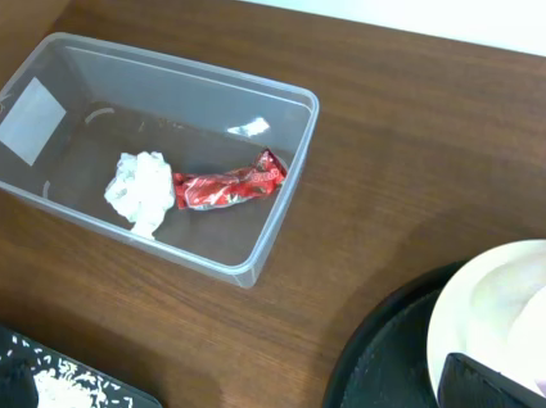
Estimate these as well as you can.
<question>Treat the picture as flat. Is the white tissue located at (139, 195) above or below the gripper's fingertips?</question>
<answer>In the picture, the white tissue located at (139, 195) is above the gripper's fingertips.</answer>
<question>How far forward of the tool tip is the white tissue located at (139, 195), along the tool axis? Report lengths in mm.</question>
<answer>334 mm.</answer>
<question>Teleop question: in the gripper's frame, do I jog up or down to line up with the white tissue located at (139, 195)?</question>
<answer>For pointing at the white tissue located at (139, 195), the required vertical shift in the gripper's own frame is down.</answer>
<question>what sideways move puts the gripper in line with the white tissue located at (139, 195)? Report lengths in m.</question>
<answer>For the white tissue located at (139, 195): 0.106 m to the left.</answer>
